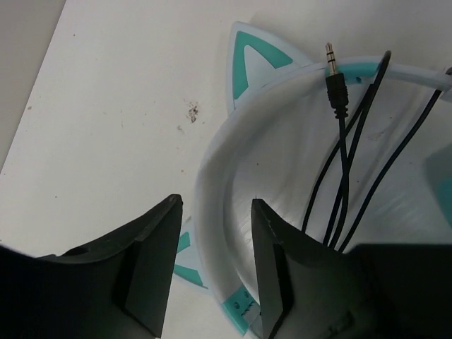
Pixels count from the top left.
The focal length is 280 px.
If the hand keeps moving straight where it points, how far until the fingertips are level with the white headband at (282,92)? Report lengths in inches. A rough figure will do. 2 in
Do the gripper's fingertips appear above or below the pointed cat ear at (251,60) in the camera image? below
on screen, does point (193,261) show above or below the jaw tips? below
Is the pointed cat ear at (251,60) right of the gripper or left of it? right
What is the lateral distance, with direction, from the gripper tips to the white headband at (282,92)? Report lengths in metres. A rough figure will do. right 0.04 m
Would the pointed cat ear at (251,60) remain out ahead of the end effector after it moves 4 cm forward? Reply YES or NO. YES
